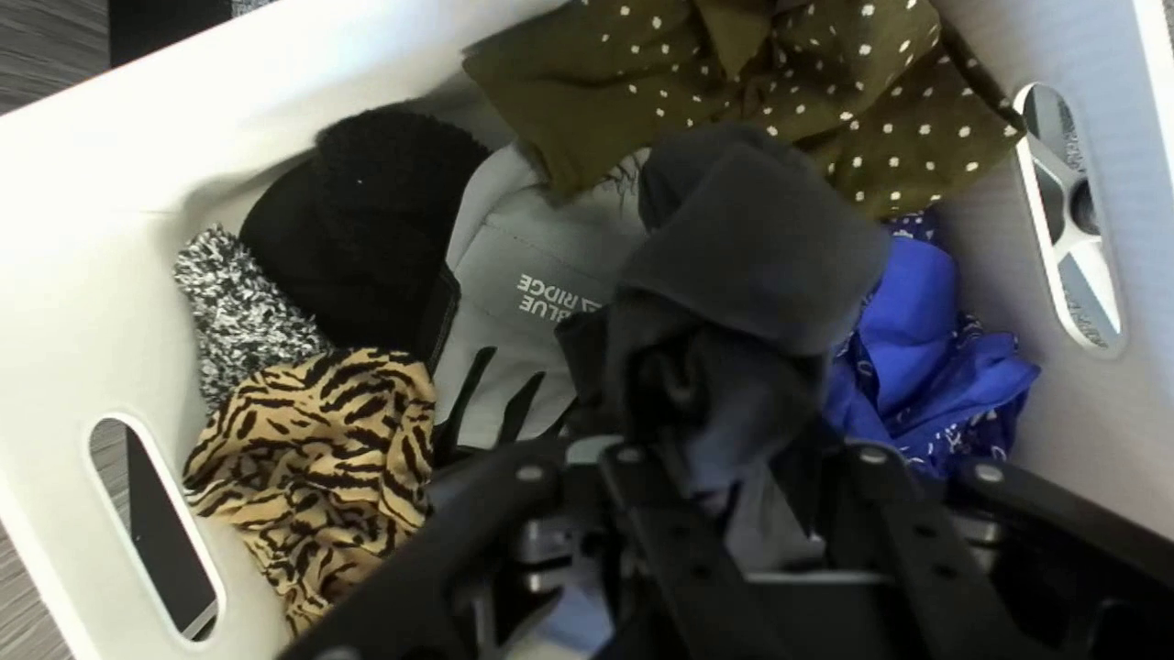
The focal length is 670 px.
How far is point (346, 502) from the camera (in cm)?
32.4
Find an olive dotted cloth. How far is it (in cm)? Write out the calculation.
Pixel: (849, 74)
Endpoints: (497, 109), (1011, 109)
Span in the image = 1011 - 497 = 514 px
Actual span ~ 19.3 cm
Depth = focal length * actual span / span in the image = 670 * 19.3 / 514 = 25.2 cm
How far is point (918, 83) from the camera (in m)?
0.250
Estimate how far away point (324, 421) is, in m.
0.319
